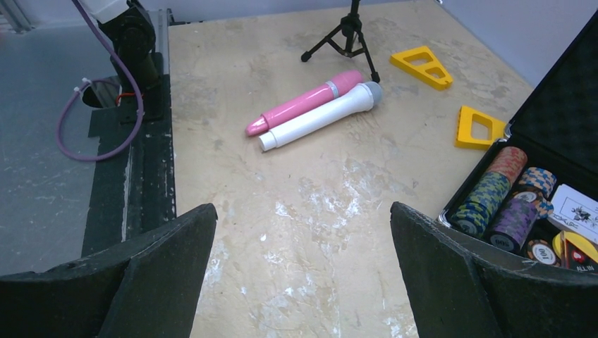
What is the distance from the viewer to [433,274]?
0.101 m

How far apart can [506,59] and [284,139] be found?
570 mm

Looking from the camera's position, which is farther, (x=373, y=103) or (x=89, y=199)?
(x=373, y=103)

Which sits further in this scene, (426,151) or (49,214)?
(426,151)

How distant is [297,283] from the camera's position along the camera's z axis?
368mm

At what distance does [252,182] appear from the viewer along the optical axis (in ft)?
1.489

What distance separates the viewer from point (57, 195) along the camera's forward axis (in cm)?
41.9

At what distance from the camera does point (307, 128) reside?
493 millimetres

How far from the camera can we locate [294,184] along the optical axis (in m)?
0.454

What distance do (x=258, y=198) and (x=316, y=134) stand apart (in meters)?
0.155

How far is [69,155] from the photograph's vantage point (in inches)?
18.05

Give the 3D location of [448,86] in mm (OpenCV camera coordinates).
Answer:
(283, -172, 601)

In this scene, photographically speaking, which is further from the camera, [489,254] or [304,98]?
[304,98]

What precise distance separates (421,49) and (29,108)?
753mm

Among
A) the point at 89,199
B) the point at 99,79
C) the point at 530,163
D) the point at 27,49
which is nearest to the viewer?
the point at 89,199

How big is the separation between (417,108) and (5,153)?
675mm

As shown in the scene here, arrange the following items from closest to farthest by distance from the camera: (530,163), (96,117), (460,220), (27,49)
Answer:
1. (460,220)
2. (530,163)
3. (96,117)
4. (27,49)

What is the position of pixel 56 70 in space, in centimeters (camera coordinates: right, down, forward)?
(-47.9, -20.0, 58.5)

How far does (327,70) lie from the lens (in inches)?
24.60

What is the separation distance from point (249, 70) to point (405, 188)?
0.382m

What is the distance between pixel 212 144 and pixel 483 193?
402mm

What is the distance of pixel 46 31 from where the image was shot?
2.173ft

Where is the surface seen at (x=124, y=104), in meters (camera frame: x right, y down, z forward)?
(-0.313, -0.119, 0.527)
